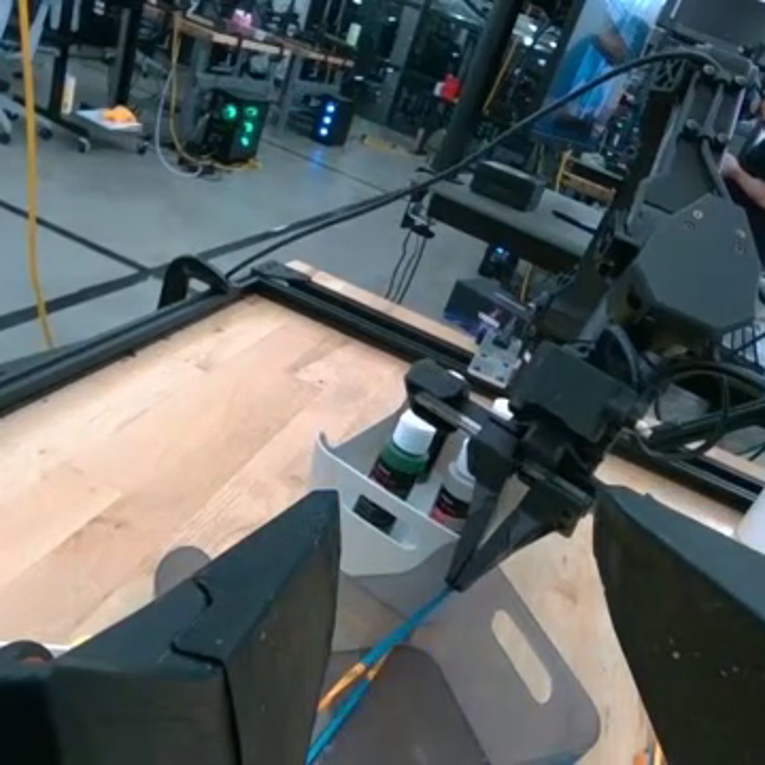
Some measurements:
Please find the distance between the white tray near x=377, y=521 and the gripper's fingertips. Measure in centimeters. 34.1 cm
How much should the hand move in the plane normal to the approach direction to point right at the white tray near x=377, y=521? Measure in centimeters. left: 2.5 cm / down: 17.6 cm
